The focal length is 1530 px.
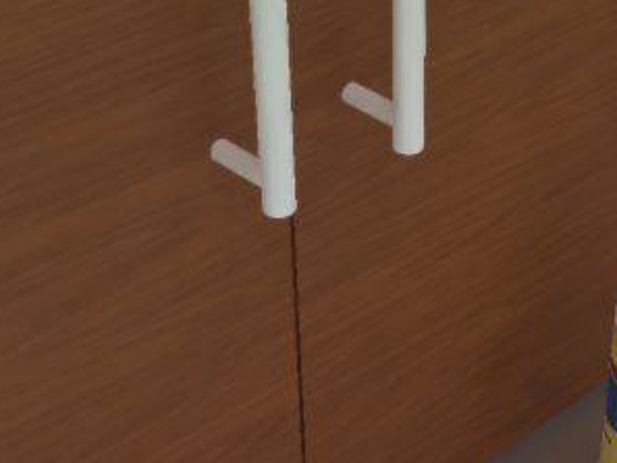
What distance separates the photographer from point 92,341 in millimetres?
526

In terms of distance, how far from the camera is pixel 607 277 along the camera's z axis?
2.438 ft

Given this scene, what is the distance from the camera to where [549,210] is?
0.68 metres

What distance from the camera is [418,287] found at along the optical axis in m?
0.64

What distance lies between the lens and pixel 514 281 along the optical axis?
0.69 m

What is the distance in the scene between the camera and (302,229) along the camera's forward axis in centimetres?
57.5
